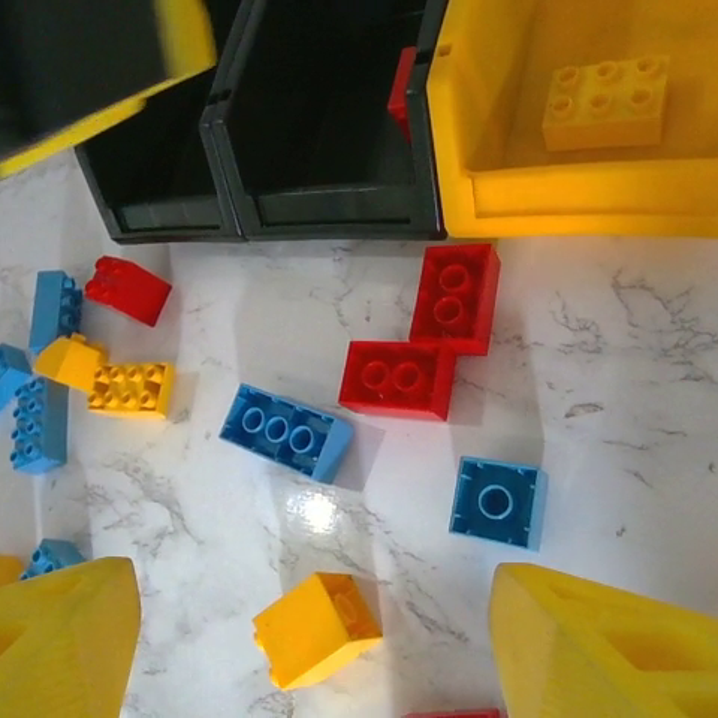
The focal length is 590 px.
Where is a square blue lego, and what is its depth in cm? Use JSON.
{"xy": [498, 501], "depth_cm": 23.1}
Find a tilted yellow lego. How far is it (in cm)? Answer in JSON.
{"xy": [319, 633], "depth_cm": 23.8}
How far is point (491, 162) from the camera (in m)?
0.28
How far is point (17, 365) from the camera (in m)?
0.45
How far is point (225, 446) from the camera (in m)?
0.34
